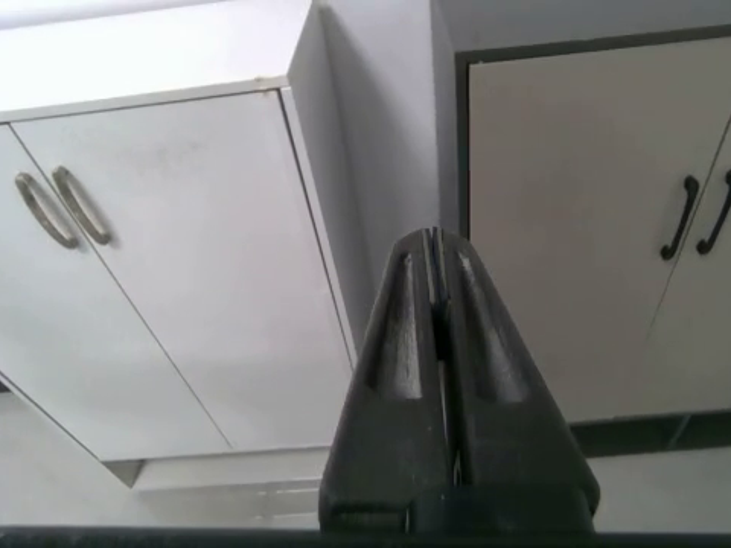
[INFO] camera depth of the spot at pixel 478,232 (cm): 66.9
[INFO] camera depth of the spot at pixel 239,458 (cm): 110.6
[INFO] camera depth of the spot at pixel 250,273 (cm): 70.2
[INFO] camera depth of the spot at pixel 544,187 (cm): 62.4
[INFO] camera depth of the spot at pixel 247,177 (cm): 58.8
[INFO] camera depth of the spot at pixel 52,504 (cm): 108.7
